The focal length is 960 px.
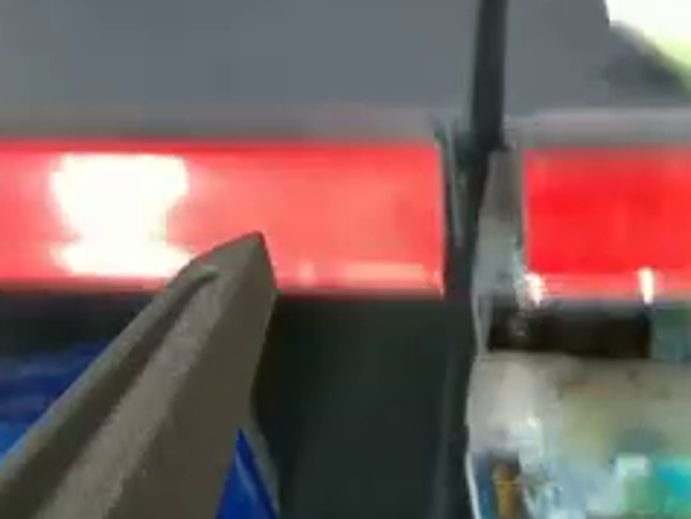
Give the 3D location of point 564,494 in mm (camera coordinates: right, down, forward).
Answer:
(106, 115, 456)

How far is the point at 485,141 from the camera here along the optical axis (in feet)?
0.890

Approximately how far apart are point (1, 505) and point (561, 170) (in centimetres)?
19.7

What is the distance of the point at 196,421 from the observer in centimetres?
10.6

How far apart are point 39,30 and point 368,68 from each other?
0.342 feet

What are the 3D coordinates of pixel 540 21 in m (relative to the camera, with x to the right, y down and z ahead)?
(0.062, -0.075, 0.303)

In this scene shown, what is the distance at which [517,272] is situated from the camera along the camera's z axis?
0.272 m

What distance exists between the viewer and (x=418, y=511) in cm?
64.6

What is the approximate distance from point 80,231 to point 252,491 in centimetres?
36.7

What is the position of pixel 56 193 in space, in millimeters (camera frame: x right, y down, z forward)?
(-76, -17, 291)

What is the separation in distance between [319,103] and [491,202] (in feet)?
0.180

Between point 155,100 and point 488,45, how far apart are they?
101 millimetres

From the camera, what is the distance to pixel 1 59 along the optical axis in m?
0.313

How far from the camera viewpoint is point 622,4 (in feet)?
0.819

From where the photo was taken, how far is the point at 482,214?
0.273 metres

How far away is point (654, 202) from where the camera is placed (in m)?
0.257

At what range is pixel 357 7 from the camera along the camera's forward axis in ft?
1.036

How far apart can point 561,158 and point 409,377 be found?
18.71 inches
